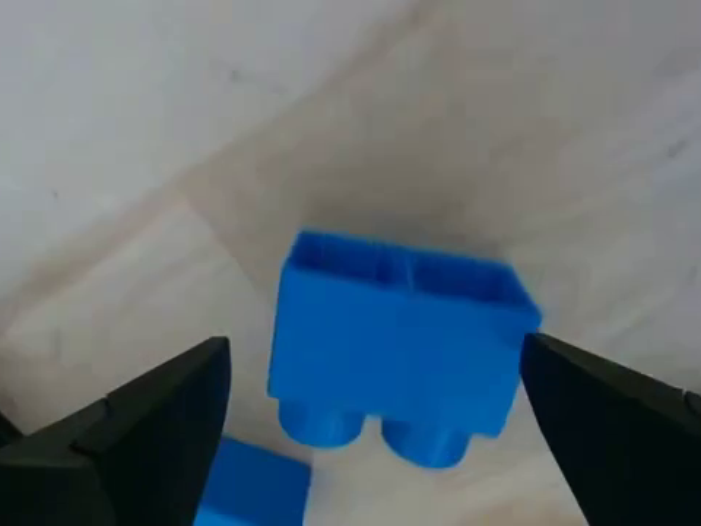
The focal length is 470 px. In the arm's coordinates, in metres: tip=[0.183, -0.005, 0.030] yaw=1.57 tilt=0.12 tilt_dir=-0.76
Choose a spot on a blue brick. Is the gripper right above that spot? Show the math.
Blue brick: pixel (399, 344)
Where the gripper would land: (373, 341)
Gap right in the image ≈ 0.007 m
Gap up in the image ≈ -0.001 m
Image right, in the arm's axes = (cos(yaw), sin(yaw)) = (cos(1.57), sin(1.57)) = (0.001, 1.000)
Image up, in the arm's axes = (-sin(yaw), cos(yaw)) = (-1.000, 0.001)
Move = gap right × image right + gap up × image up = 0.007 × (0.001, 1.000) + (-0.001) × (-1.000, 0.001) = (0.001, 0.007) m
New position = tip + move = (0.183, -0.005) + (0.001, 0.007) = (0.184, 0.002) m
Distance to move = √(0.001² + 0.007²) = 0.007 m
Lined up (within 0.02 m)? 0.007 < 0.02, so yes
